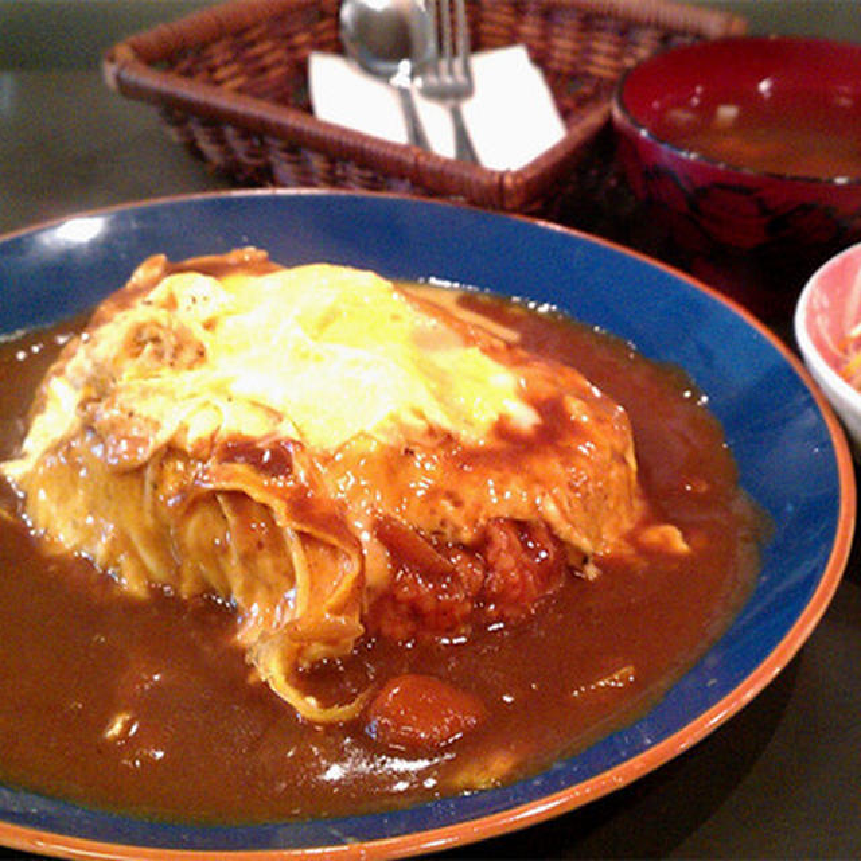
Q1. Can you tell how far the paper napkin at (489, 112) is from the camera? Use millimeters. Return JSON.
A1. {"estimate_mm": 806}

